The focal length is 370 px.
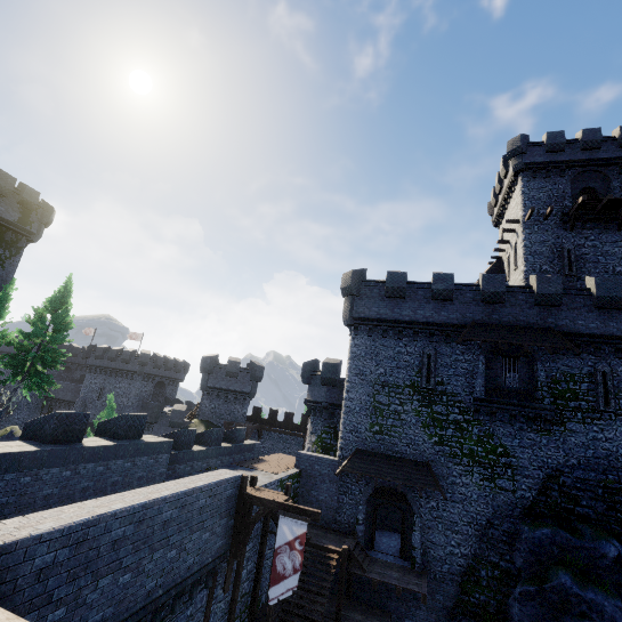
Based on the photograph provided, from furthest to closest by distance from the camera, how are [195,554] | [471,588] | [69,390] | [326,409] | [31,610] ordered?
1. [69,390]
2. [326,409]
3. [471,588]
4. [195,554]
5. [31,610]

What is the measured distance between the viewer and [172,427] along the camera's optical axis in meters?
38.2

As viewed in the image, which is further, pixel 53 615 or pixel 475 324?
pixel 475 324

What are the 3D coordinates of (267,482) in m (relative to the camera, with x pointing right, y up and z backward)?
(-2.25, -8.75, -19.19)

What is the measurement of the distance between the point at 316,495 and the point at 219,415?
63.4 feet

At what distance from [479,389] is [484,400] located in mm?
723

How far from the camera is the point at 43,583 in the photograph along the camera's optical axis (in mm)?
7184

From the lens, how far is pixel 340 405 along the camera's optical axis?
29.2m

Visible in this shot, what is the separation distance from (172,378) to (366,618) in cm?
4645

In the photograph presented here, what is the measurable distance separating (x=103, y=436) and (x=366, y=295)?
58.6ft

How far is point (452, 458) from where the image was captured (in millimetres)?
22330

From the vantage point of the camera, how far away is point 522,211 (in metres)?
30.8

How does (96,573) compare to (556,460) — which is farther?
(556,460)

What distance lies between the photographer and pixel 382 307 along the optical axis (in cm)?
2547

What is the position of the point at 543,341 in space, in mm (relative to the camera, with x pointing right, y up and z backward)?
(13456, -1745, -21711)

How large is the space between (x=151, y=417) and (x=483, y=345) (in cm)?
3384

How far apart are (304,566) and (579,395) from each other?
17.6 metres

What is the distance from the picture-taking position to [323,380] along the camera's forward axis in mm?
29696

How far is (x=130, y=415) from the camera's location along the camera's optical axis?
1466 centimetres

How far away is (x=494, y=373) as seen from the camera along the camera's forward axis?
23251 mm

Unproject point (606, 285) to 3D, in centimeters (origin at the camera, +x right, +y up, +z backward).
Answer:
(1716, 150, -2172)

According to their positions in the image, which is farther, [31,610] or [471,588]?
[471,588]

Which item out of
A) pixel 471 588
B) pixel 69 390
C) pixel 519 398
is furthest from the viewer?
pixel 69 390
